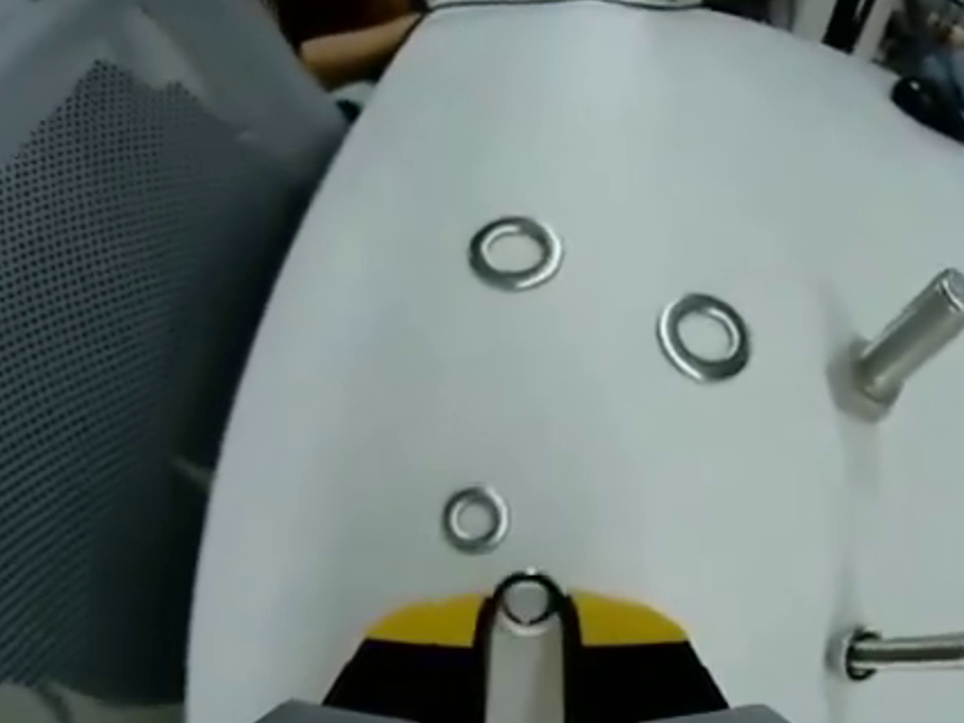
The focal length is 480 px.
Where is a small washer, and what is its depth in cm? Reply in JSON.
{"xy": [517, 226], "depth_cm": 18.9}
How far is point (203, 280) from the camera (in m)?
0.17
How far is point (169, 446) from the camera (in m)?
0.16
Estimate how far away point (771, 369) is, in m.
0.16
